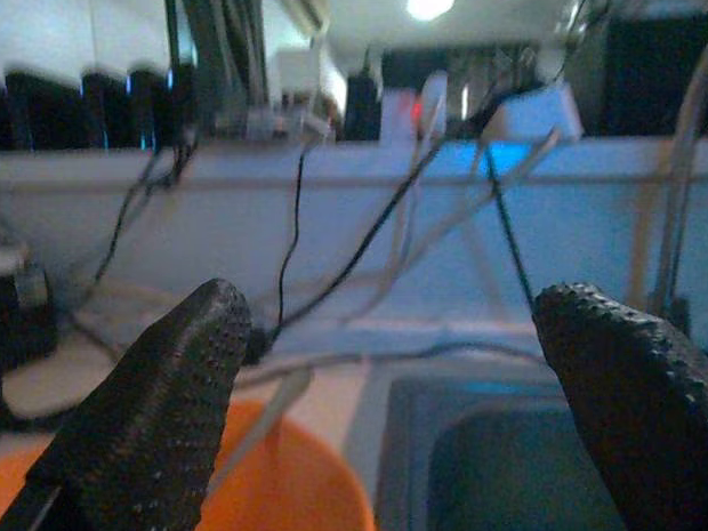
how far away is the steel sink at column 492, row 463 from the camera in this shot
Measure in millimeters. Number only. 409
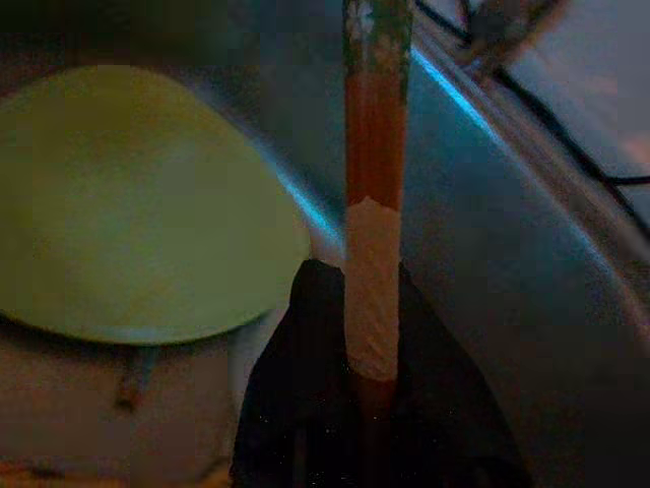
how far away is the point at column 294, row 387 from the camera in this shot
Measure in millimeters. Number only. 60
